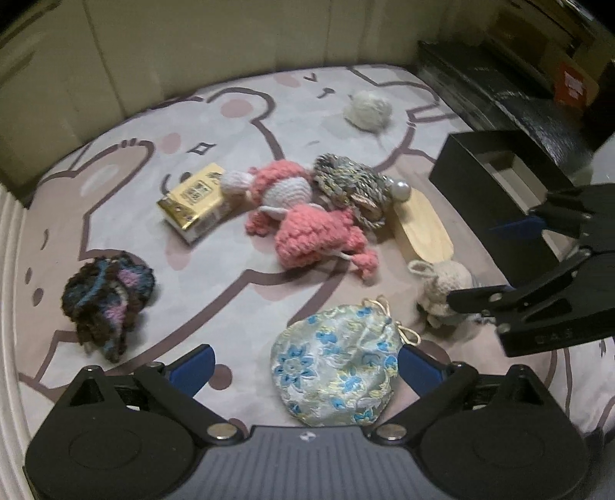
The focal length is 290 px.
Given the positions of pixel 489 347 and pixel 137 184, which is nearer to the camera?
pixel 489 347

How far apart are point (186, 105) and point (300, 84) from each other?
0.582 feet

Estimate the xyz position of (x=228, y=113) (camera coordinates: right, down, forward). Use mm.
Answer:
(-110, -232, 336)

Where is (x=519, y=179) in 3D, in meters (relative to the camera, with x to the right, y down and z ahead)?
(0.315, -0.152, 0.321)

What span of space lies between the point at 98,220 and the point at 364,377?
1.094 feet

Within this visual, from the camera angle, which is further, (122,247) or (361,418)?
(122,247)

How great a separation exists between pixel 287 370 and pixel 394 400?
0.278ft

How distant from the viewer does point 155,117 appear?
34.1cm

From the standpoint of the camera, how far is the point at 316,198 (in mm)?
244

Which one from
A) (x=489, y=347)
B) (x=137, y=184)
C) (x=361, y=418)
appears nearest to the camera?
(x=361, y=418)

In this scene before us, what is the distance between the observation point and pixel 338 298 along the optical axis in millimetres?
236

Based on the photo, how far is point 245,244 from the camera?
10.01 inches

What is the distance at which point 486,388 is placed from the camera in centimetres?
7.9

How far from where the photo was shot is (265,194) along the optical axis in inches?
9.44

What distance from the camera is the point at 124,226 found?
0.874ft

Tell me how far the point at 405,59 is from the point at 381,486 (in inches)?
21.57

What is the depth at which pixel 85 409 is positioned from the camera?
2.17 inches
